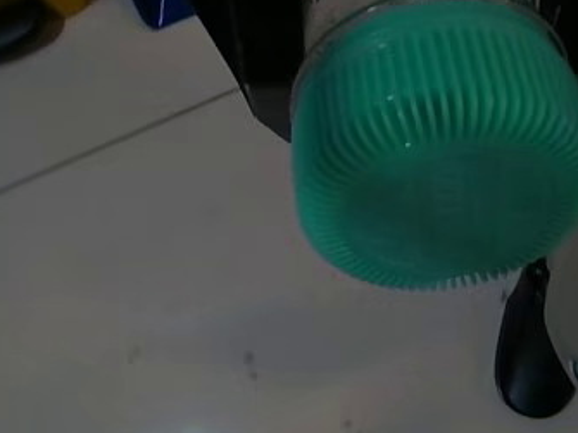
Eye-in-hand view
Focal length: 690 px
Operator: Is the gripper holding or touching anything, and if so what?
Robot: It seems to be holding a green, ribbed, round container or lid.
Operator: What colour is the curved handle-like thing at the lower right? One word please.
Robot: Black
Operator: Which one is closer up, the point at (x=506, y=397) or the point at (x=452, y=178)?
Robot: The point at (x=452, y=178).
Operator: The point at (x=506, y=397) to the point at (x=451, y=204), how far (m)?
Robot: About 0.547 m.
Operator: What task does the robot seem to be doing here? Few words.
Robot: Moving a ribbed container
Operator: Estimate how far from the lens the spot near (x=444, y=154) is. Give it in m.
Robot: About 0.062 m.
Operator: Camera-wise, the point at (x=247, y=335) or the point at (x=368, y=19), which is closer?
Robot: The point at (x=368, y=19).
